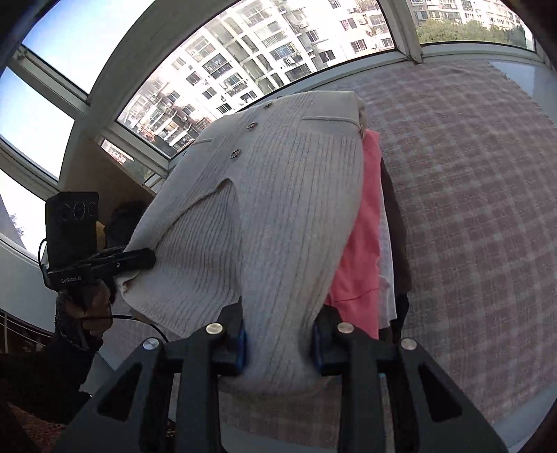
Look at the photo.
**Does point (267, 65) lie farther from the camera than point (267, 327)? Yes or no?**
Yes

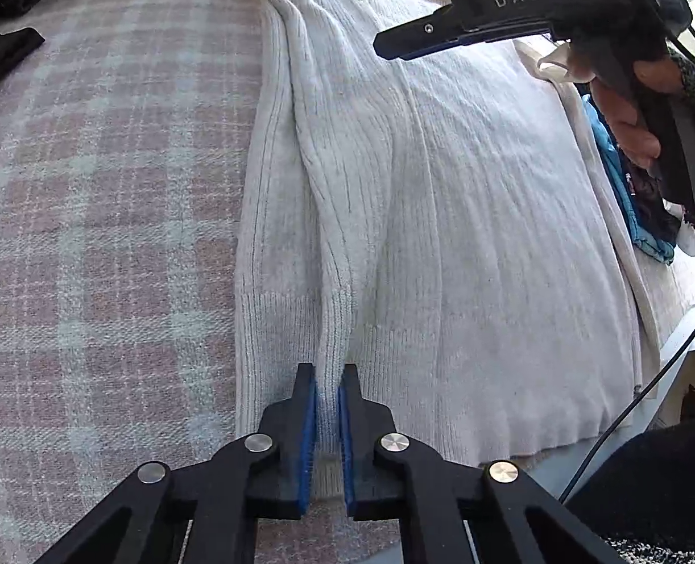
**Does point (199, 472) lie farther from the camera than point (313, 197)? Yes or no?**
No

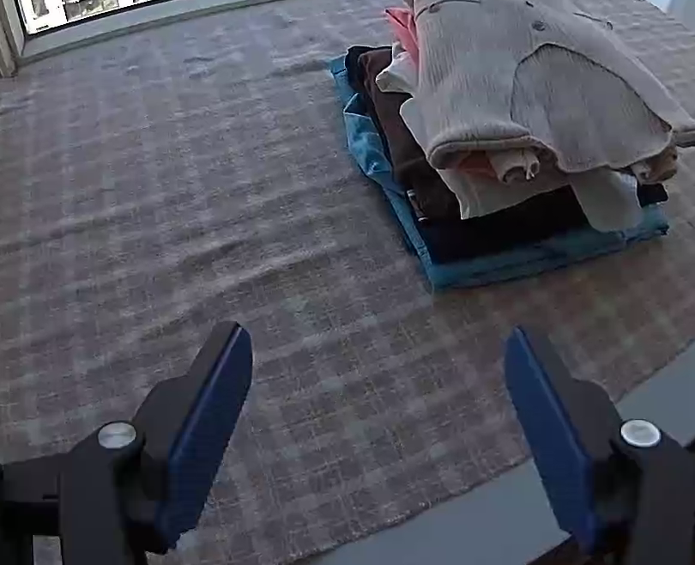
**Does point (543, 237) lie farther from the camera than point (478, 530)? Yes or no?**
Yes

